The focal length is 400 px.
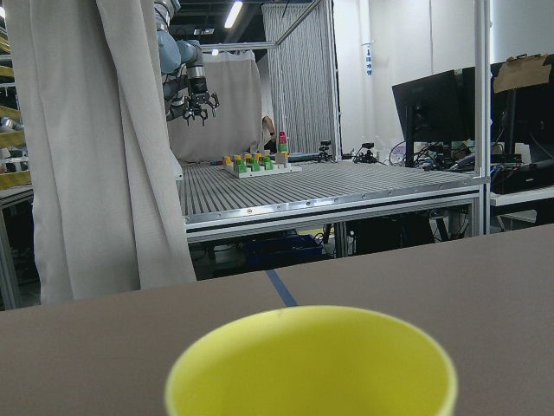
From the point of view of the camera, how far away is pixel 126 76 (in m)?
0.846

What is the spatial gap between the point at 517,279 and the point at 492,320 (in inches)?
3.63

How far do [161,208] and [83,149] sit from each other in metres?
0.205

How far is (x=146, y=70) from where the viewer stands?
860 millimetres

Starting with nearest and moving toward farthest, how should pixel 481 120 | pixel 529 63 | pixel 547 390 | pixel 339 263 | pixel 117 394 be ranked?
1. pixel 547 390
2. pixel 117 394
3. pixel 339 263
4. pixel 481 120
5. pixel 529 63

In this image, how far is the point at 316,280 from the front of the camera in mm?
404

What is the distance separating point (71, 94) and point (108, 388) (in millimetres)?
761

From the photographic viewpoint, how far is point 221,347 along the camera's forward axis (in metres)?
0.148

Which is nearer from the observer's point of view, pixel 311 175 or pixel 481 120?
pixel 481 120

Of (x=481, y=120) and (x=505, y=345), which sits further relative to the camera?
(x=481, y=120)

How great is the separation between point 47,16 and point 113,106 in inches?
8.33

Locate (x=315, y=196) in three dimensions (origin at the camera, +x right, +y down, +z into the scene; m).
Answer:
(0.105, -0.039, 1.113)

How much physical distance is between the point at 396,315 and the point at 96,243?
753 millimetres

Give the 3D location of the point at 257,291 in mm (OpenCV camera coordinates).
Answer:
(-19, 79, 390)

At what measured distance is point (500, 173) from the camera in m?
1.250

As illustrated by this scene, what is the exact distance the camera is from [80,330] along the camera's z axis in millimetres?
339

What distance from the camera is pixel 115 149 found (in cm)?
89.4

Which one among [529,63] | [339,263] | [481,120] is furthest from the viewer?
[529,63]

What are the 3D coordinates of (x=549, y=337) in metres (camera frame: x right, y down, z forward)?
(0.181, 0.084, 0.266)

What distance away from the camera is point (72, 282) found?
0.865 metres

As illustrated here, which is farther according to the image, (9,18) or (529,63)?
(529,63)

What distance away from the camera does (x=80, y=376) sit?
0.270 m

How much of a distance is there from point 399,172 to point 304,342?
4.523ft
